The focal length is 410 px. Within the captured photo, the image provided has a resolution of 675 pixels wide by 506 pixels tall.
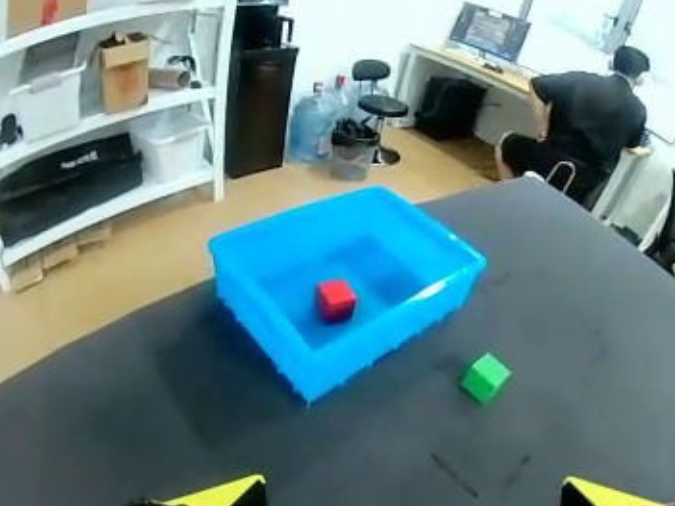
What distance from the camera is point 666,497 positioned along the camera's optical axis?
0.817 feet

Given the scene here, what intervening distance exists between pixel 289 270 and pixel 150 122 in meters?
1.668

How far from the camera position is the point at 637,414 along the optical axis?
33.6 cm

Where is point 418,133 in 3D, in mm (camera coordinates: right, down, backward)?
(583, -936, -2998)

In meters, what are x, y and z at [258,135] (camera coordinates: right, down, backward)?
(-0.415, -0.609, -2.005)

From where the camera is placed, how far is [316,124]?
2157mm

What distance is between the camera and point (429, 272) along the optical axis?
17.84 inches

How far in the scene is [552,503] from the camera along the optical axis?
0.255m

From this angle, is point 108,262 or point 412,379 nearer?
point 412,379

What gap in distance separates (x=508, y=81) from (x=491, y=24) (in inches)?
31.26

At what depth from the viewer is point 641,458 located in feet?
0.945

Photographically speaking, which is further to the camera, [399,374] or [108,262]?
[108,262]

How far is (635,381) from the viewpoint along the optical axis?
0.377 meters

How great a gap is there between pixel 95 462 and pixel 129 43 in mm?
1401

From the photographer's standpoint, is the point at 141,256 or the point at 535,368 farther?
the point at 141,256

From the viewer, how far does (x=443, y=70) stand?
9.405ft

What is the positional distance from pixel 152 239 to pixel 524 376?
5.212ft

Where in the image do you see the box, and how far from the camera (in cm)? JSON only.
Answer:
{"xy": [358, 356], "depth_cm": 32.7}
